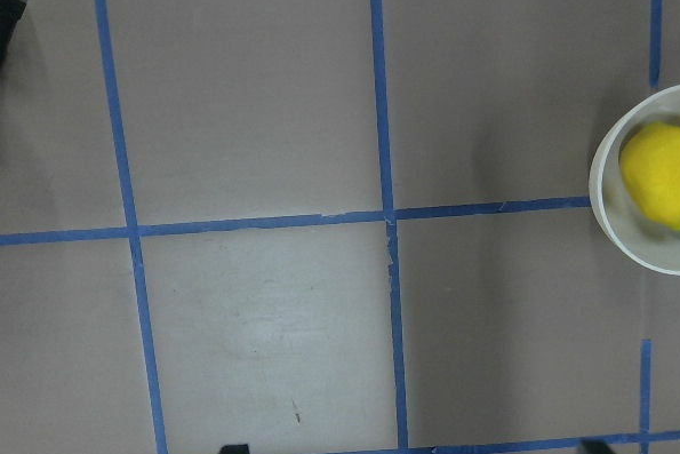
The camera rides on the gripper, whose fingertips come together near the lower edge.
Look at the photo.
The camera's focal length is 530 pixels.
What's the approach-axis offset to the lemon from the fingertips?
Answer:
0.288 m.
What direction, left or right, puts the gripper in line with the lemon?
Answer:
Right.
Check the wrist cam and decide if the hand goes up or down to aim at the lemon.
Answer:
Up.
